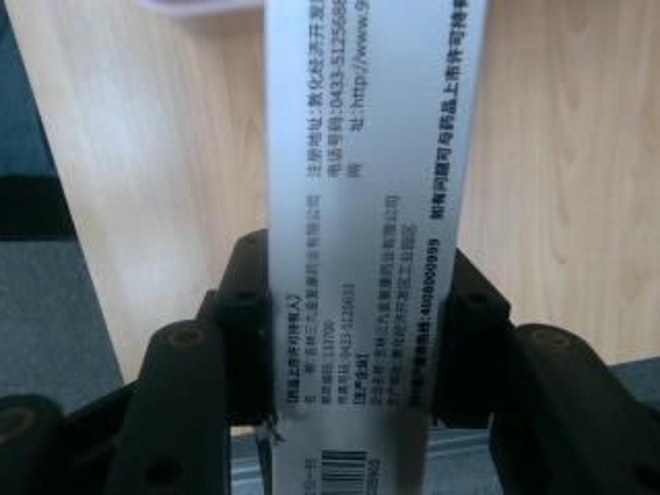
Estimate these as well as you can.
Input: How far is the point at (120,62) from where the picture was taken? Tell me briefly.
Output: Close to 25.9 cm.
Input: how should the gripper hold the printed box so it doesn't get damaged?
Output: grip it gently by its two long sides, without squeezing hard enough to crush it.
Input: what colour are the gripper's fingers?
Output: the gripper's fingers are black.
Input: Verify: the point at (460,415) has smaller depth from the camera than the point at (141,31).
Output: Yes.
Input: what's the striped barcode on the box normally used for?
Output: it's normally scanned to identify the product.
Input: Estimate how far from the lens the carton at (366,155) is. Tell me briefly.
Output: Its depth is about 7.0 cm.
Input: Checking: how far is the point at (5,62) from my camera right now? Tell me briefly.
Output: I'd estimate 28.4 cm.
